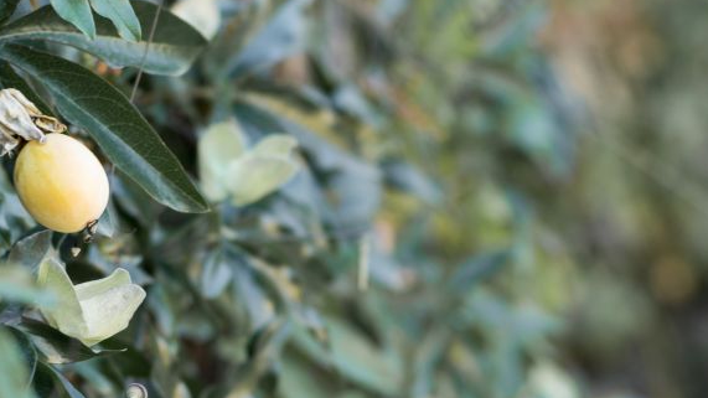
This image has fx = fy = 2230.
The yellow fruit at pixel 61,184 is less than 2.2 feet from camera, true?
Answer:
No.
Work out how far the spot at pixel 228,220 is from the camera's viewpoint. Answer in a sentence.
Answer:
In camera coordinates, the spot at pixel 228,220 has a depth of 4.1 feet.
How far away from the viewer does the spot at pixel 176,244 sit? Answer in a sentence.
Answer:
The estimated depth of the spot at pixel 176,244 from the camera is 4.1 feet.
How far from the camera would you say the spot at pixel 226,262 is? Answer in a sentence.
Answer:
The camera is separated from the spot at pixel 226,262 by 4.1 feet.
